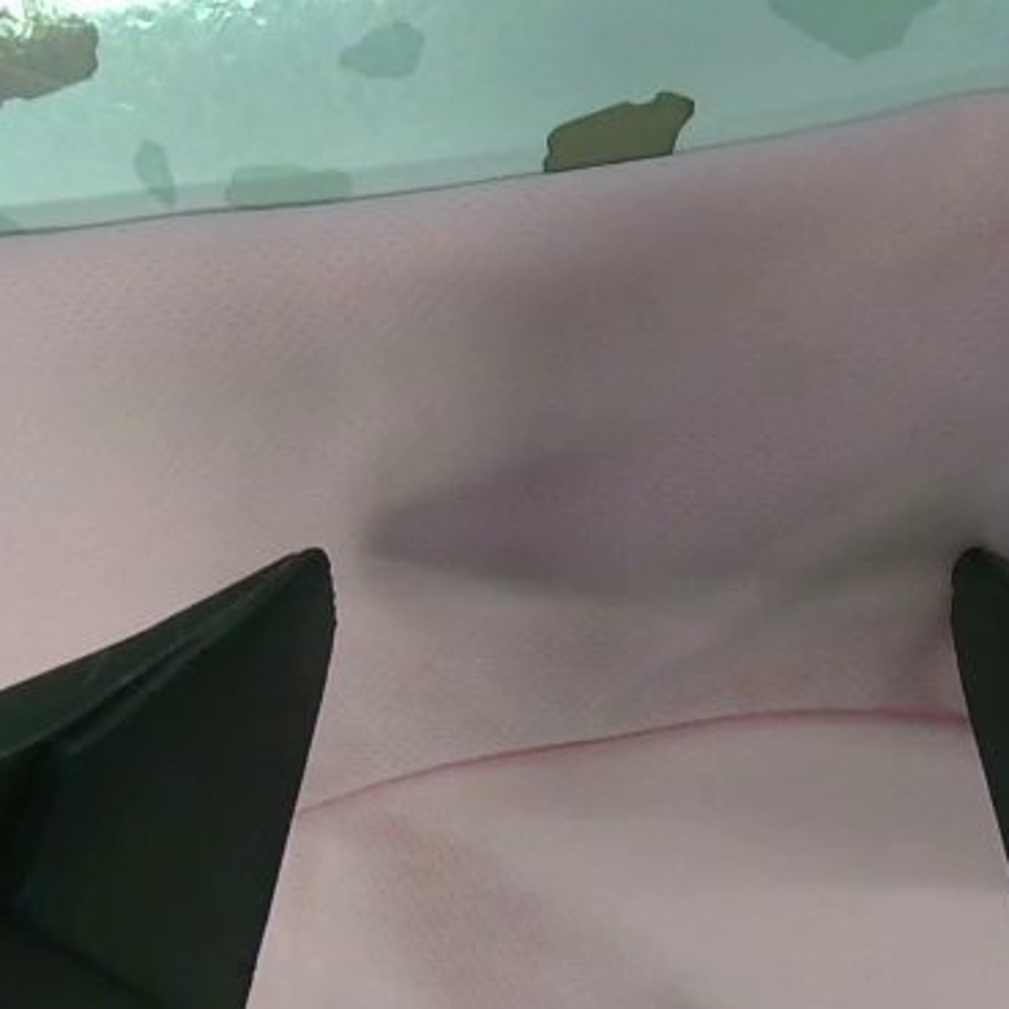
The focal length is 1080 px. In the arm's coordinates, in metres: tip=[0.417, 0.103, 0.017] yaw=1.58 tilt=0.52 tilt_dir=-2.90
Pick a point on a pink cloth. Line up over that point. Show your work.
Pink cloth: pixel (643, 447)
Going straight down, the gripper lands at: (648, 554)
Offset right in the picture ~ -0.001 m
Offset up in the picture ~ 0.017 m
Picture right, in the arm's axes = (cos(yaw), sin(yaw)) = (cos(1.58), sin(1.58)) = (-0.009, 1.000)
Picture up, in the arm's axes = (-sin(yaw), cos(yaw)) = (-1.000, -0.009)
Move = offset right * picture right + offset up * picture up = -0.001 * (-0.009, 1.000) + 0.017 * (-1.000, -0.009) = (-0.017, -0.001) m
New position = tip + move = (0.417, 0.103) + (-0.017, -0.001) = (0.400, 0.102) m
Distance to move = sqrt((-0.017)**2 + (-0.001)**2) = 0.017 m
Lined up already (within 0.02 m)? 0.017 < 0.02, so yes
